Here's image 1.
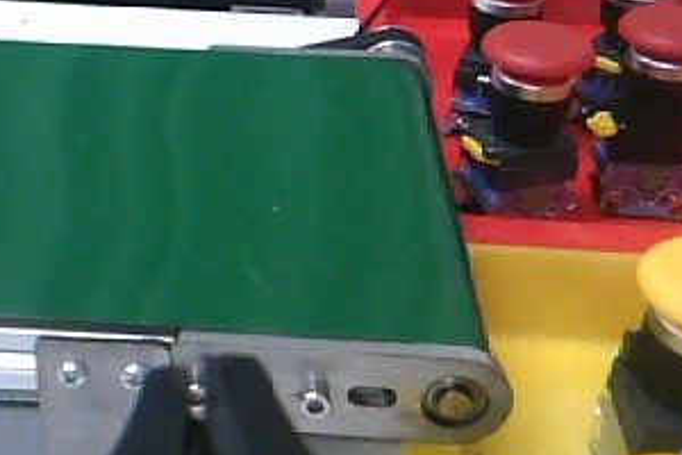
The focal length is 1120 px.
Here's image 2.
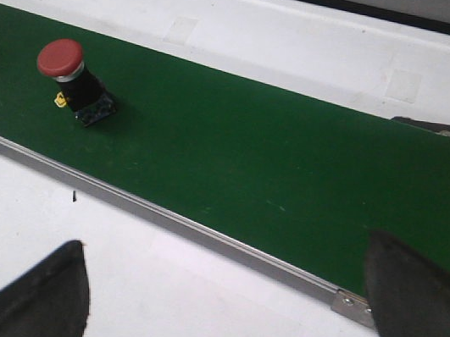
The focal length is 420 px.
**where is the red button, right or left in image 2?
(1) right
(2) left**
2

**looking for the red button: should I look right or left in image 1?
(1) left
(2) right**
2

